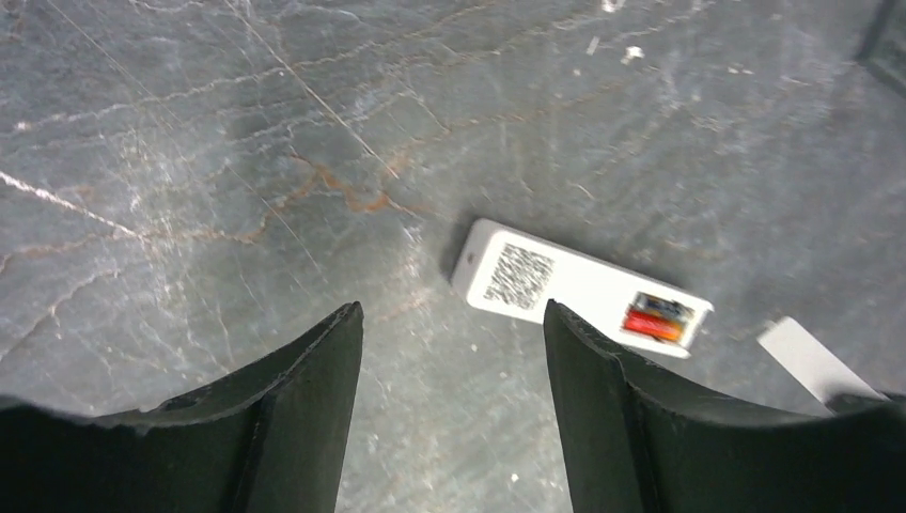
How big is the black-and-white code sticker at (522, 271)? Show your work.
Actual size ≈ 2.5 cm
Edge pixels: (509, 305), (531, 251)
Size in the image = √((531 - 509)² + (305 - 251)²) = 58 px
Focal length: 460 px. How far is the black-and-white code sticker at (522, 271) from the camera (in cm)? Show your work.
Depth = focal length × actual size / size in the image = 460 × 2.5 / 58 = 19.8 cm
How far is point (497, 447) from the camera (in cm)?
25.4
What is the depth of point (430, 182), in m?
0.19
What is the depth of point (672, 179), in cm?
24.0
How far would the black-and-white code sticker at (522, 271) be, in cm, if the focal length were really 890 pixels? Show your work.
Depth = focal length × actual size / size in the image = 890 × 2.5 / 58 = 38.4 cm
